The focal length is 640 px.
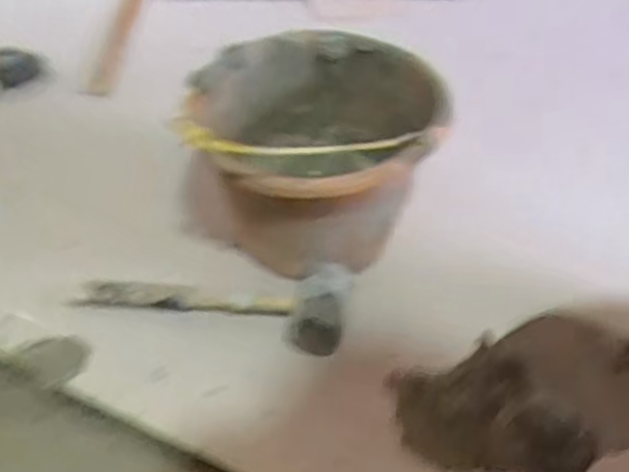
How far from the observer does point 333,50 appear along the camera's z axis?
736mm

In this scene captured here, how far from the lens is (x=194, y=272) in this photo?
0.704m

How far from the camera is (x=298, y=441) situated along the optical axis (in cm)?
59.1

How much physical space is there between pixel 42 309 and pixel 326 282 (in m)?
0.307

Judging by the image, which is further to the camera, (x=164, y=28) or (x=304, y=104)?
(x=164, y=28)

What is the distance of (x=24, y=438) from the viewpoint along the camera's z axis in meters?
0.587

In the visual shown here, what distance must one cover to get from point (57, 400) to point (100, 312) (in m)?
0.102

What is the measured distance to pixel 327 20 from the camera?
1285 mm

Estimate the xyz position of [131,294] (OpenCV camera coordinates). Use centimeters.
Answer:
(-19.5, 6.2, 68.4)

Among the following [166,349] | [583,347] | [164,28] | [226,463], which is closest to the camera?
[583,347]

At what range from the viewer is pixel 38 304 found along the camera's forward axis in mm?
696

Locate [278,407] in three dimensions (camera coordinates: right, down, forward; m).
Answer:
(-0.035, 0.167, 0.623)

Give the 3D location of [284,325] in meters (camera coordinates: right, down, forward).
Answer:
(-0.032, 0.094, 0.676)

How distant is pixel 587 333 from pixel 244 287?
39.5 cm

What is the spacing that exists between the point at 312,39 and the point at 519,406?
0.528 m

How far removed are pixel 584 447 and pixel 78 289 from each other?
547 mm

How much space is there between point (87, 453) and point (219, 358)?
0.496ft

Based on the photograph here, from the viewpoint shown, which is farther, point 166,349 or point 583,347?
point 166,349

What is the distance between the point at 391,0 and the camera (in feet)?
4.192

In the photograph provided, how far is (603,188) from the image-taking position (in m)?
1.380

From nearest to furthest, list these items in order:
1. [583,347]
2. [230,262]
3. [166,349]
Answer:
[583,347] → [166,349] → [230,262]

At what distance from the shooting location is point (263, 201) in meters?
0.601
